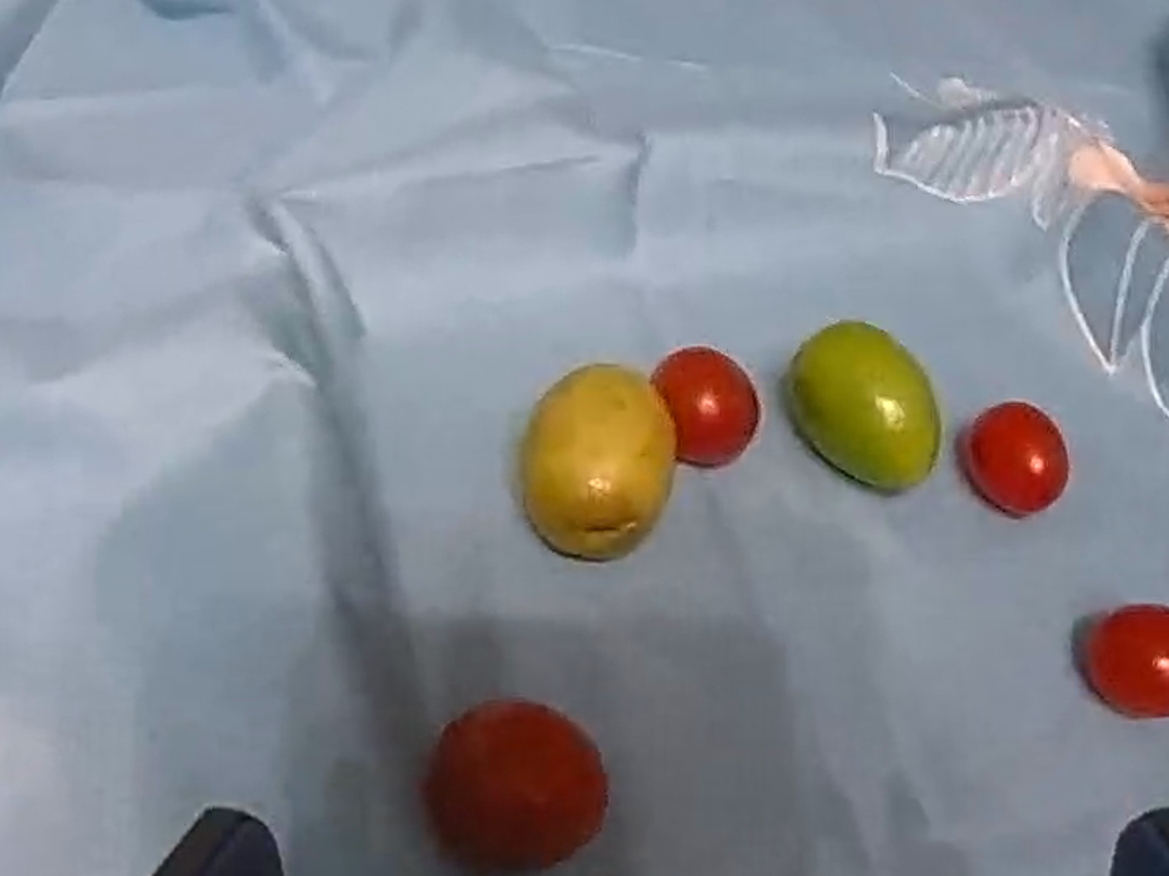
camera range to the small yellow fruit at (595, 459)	20.7 cm
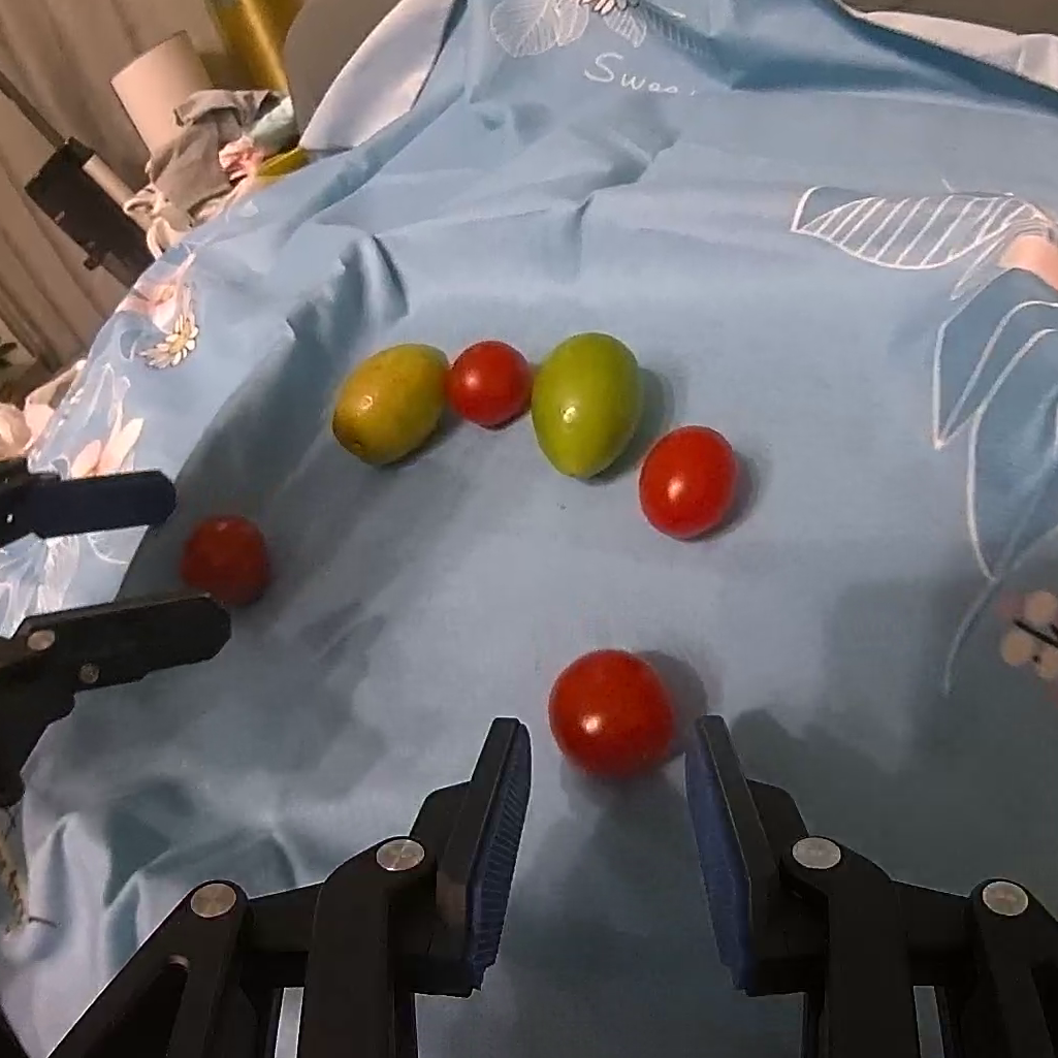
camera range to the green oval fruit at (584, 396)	17.0 cm
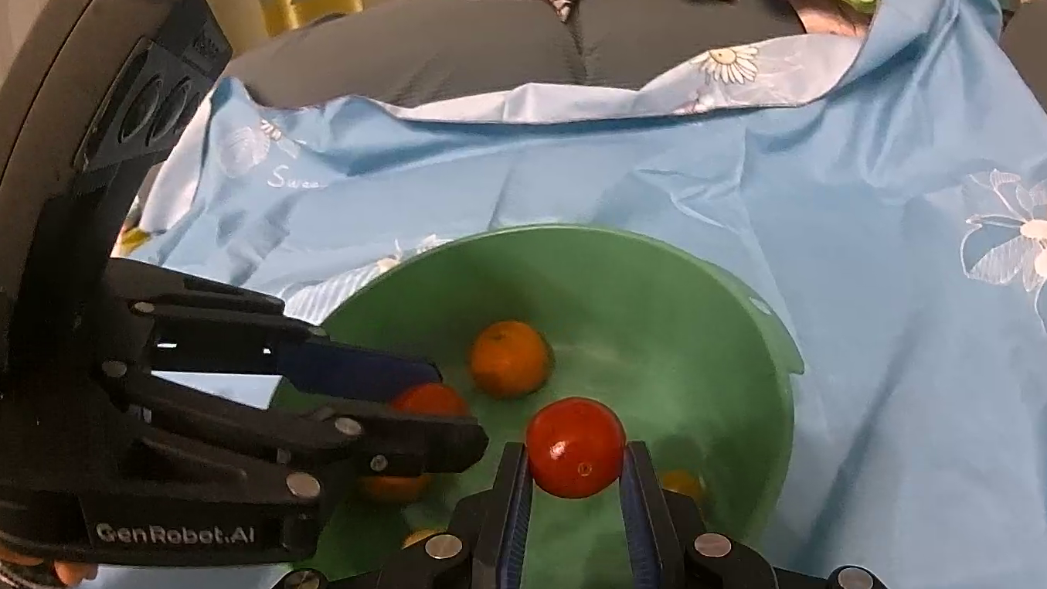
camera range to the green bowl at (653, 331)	23.5 cm
